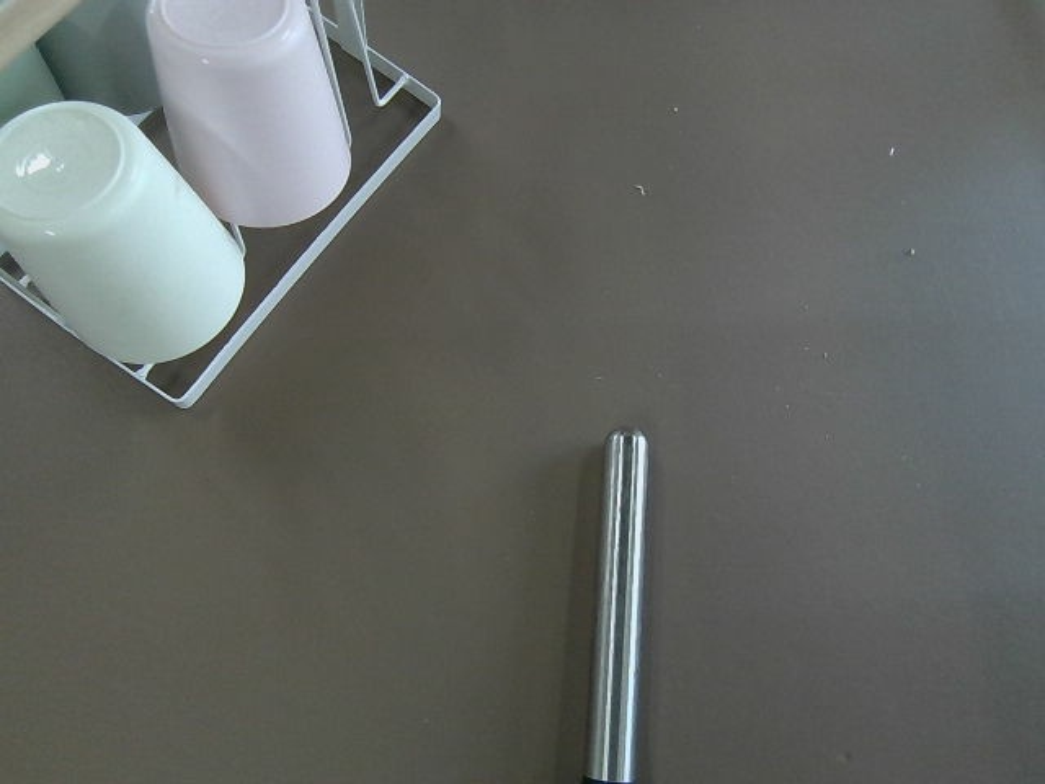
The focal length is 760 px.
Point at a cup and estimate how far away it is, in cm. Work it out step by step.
Pixel: (103, 224)
Endpoints: (40, 288), (177, 175)
Size in pixels = sqrt((177 - 40)**2 + (288 - 175)**2) = 178 px
Physical size ~ 6.2 cm
Distance = focal length * physical size / size in pixels = 760 * 6.2 / 178 = 26.5 cm
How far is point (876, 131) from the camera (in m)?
0.495
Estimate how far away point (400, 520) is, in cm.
39.2
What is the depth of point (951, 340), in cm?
46.4
